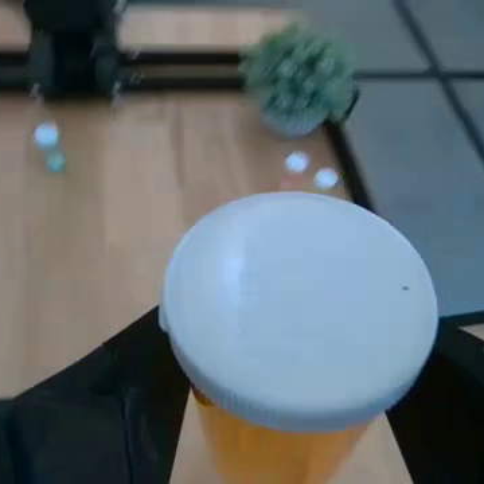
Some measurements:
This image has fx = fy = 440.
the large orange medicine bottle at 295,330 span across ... 5 cm
